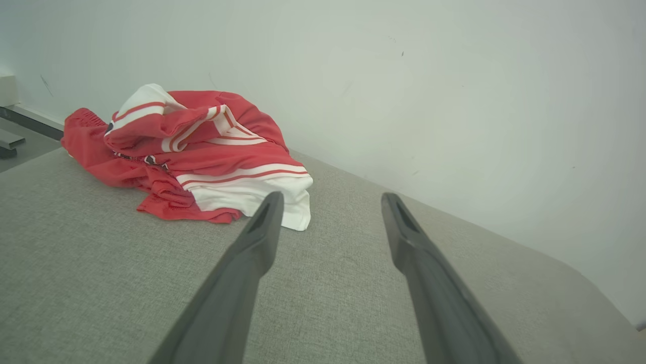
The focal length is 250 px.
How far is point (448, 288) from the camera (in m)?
0.066
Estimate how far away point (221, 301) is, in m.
0.061
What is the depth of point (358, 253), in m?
0.292
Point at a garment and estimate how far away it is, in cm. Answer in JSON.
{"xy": [191, 146], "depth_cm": 25.8}
